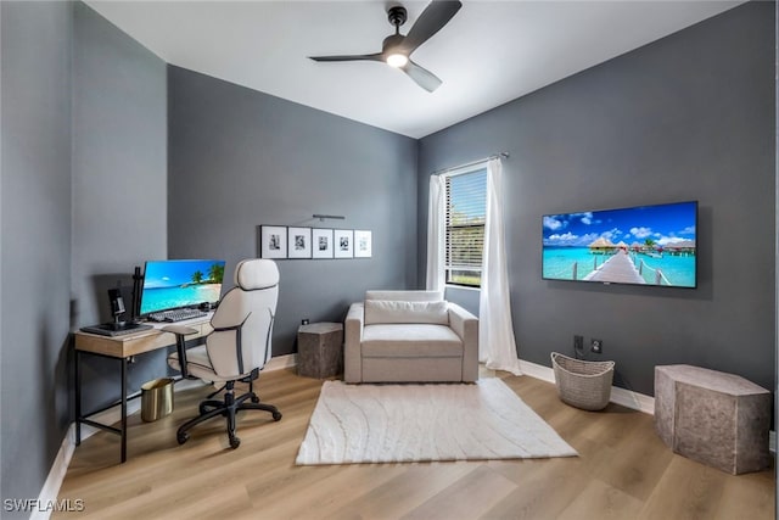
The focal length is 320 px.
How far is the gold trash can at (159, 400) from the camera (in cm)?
234.4
